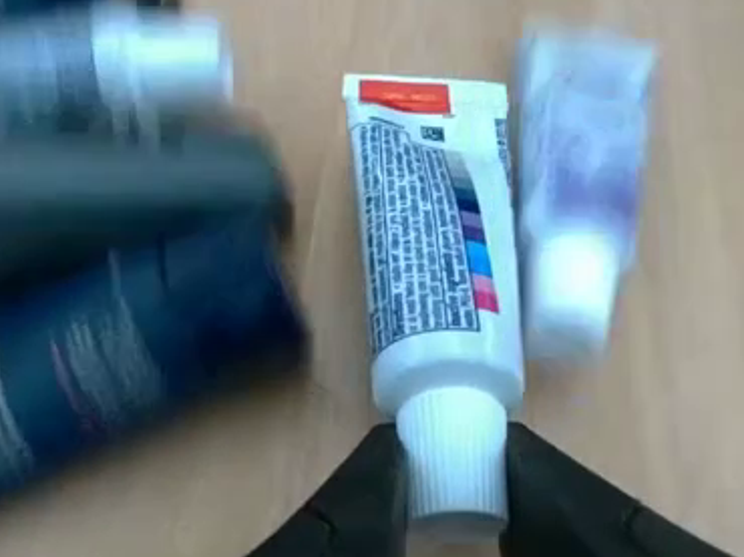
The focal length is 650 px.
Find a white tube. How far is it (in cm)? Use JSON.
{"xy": [425, 123], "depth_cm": 12.6}
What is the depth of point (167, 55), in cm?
14.5
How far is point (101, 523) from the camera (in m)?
0.112
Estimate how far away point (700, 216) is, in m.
0.149
